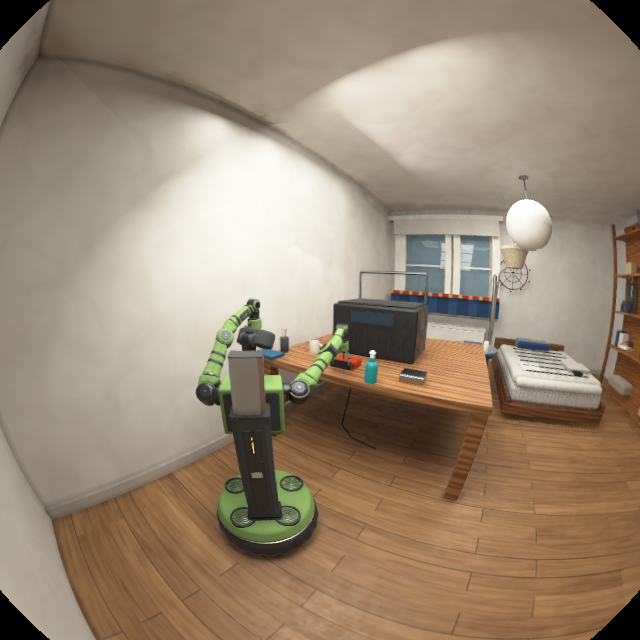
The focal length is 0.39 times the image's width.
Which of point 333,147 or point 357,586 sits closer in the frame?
point 357,586

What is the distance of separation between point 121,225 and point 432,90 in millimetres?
2309

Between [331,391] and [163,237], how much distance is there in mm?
2525

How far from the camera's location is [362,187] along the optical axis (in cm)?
356.5

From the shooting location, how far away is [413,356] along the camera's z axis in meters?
1.784

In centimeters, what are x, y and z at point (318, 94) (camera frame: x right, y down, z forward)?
(-1.2, -175.5, 141.1)

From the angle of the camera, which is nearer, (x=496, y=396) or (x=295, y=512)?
(x=295, y=512)

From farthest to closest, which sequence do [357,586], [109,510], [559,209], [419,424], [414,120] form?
[559,209] > [419,424] > [414,120] > [109,510] > [357,586]

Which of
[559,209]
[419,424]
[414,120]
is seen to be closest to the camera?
[414,120]

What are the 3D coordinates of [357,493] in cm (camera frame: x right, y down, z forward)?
(25.2, 116.7, 140.8)

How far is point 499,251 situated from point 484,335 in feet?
5.267

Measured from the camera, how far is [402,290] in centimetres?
480.4

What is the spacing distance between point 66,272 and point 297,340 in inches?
85.56

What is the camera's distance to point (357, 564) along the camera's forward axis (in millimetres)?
851

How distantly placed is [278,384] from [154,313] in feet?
3.211

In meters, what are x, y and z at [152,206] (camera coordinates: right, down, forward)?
(-1.051, -0.712, 1.228)

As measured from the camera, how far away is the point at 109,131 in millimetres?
823

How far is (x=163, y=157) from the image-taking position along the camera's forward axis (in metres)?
1.193

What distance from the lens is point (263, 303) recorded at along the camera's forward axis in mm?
2181

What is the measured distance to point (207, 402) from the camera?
0.999 metres

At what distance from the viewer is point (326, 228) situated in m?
2.887

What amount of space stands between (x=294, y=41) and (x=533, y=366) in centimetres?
376.5

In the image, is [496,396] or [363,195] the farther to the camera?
[363,195]
